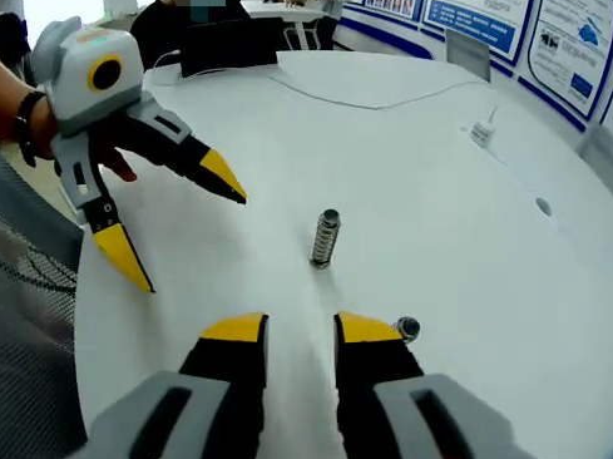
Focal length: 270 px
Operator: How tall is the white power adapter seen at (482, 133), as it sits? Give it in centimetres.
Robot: I'd say 4 centimetres.
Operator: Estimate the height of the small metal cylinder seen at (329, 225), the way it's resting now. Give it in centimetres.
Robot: It's 6 centimetres tall.
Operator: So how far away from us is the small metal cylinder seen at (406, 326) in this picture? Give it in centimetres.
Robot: I'd estimate 12 centimetres.
